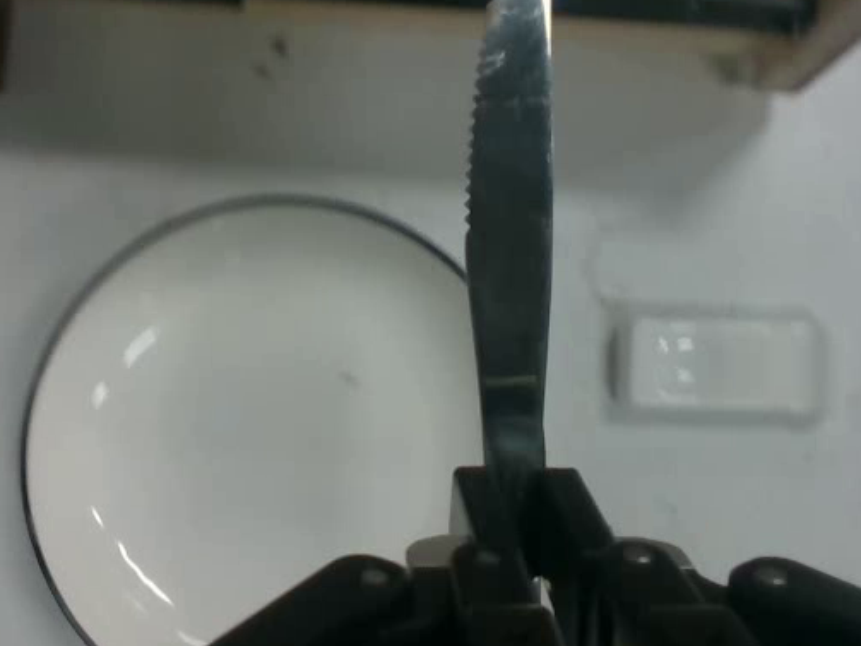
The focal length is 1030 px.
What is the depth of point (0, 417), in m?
0.379
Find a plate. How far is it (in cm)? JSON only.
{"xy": [255, 401], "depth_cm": 37.1}
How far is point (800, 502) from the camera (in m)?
0.362
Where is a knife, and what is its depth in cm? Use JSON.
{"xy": [510, 127], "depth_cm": 17.1}
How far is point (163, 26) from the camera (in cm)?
39.0
